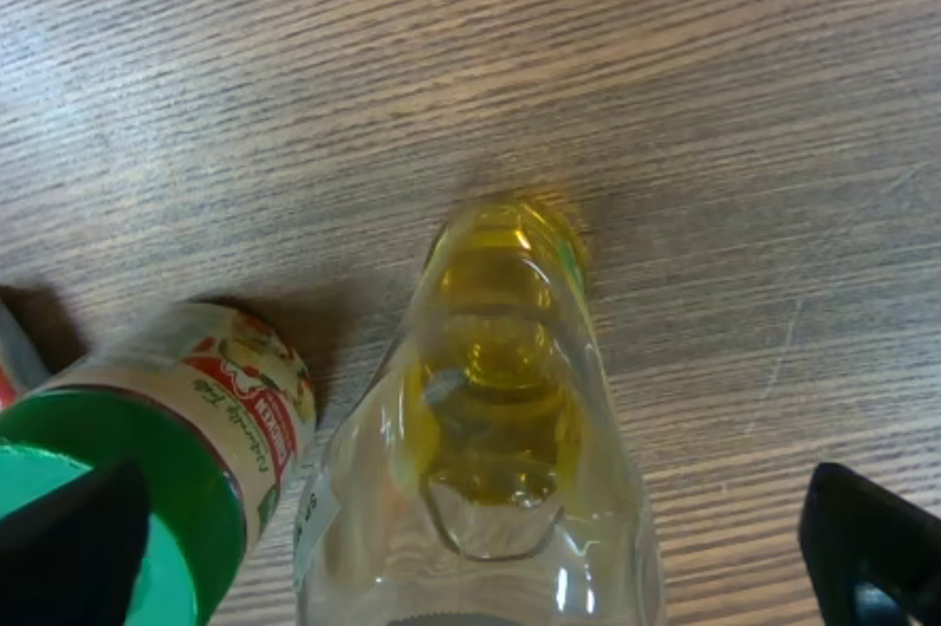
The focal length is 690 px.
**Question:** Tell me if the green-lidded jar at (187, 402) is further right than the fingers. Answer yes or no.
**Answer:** no

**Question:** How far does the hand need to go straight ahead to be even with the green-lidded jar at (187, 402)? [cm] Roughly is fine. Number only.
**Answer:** 6

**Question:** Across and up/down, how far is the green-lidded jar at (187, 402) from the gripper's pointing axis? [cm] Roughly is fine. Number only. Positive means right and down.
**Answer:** (-7, 3)

